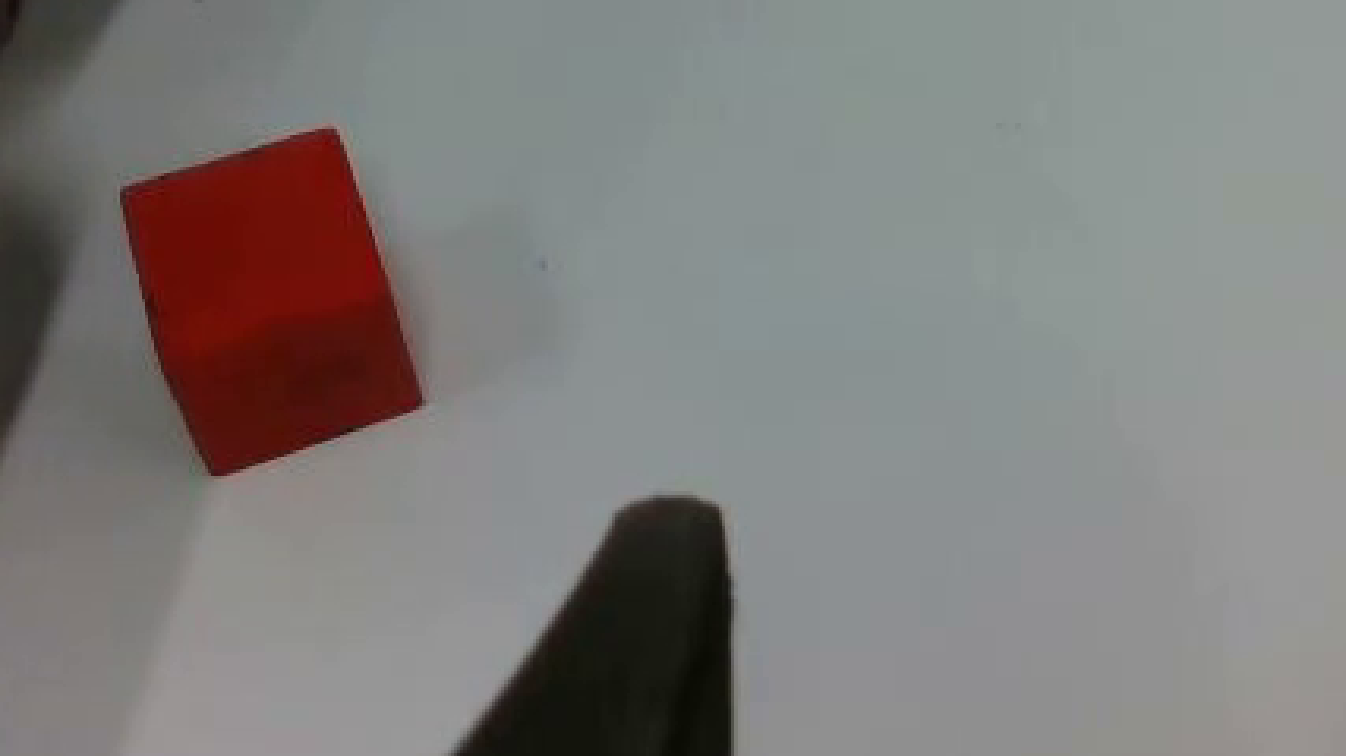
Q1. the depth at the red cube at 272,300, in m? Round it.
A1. 0.40 meters

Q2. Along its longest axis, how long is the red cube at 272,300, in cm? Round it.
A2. 7 centimeters

